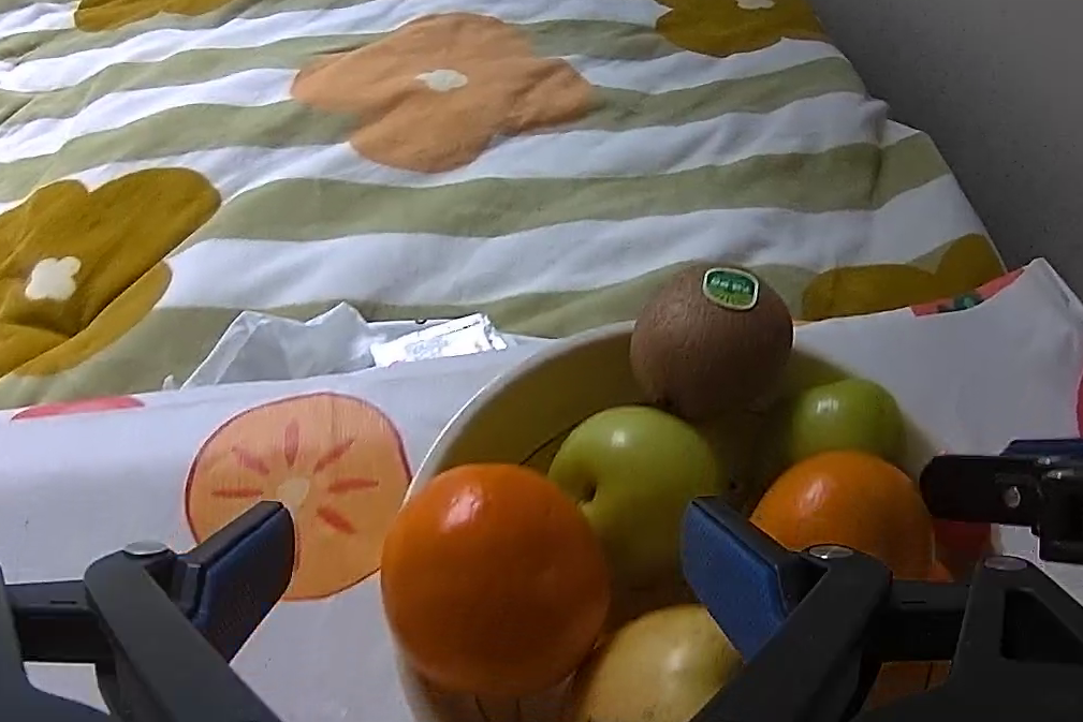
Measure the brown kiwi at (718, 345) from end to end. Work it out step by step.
Real span ≈ 5.0 cm
Opposite edges: (643, 309), (780, 376)
Span in the image = sqrt((780 - 643)^2 + (376 - 309)^2) = 153 px
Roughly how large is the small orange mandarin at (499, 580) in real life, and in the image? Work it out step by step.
Real span ≈ 5.7 cm
Opposite edges: (381, 580), (609, 580)
Span in the image = 609 - 381 = 228 px
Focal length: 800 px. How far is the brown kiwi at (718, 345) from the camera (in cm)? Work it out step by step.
Distance = focal length * real span / span in the image = 800 * 5.0 / 153 = 26.1 cm
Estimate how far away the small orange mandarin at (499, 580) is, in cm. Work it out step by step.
Distance = focal length * real span / span in the image = 800 * 5.7 / 228 = 20.0 cm
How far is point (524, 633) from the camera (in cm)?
18.3
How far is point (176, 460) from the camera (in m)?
0.281
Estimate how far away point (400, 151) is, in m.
0.699
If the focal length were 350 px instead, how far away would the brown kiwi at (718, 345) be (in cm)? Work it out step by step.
Distance = focal length * real span / span in the image = 350 * 5.0 / 153 = 11.4 cm
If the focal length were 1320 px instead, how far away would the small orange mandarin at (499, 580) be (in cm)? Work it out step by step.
Distance = focal length * real span / span in the image = 1320 * 5.7 / 228 = 33.0 cm
